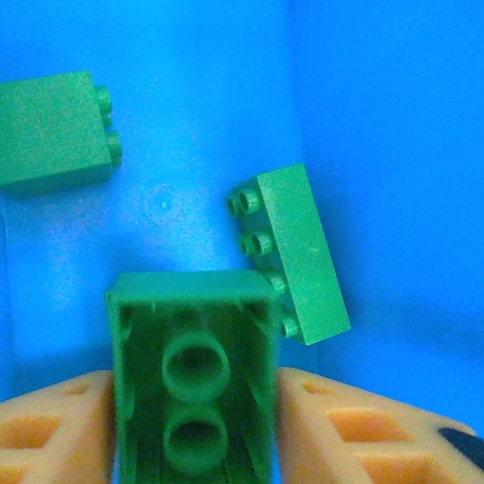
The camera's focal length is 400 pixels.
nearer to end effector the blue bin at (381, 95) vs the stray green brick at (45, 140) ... The stray green brick
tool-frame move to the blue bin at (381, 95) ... 61 mm right / 60 mm up / 67 mm forward
